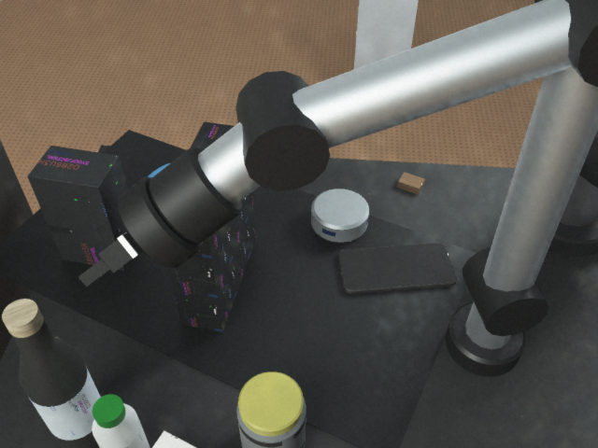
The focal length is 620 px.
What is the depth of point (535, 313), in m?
0.682
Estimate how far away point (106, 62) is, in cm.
269.4
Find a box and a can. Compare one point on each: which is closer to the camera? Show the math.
Box: pixel (79, 201), depth ~ 78.4 cm
Can: pixel (339, 215), depth ~ 90.2 cm
Depths: 78.4 < 90.2
Closer to the camera: box
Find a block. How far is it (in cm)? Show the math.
Pixel: (410, 183)
Opposite edges: (399, 179), (422, 187)
Apparent size = sqrt((422 - 399)**2 + (187 - 179)**2) = 24 px
Real size ~ 3.7 cm
Depth = focal length * real size / apparent size = 620 * 3.7 / 24 = 95.6 cm
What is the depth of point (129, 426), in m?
0.629
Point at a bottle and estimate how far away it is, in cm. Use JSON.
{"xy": [53, 376], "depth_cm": 58.9}
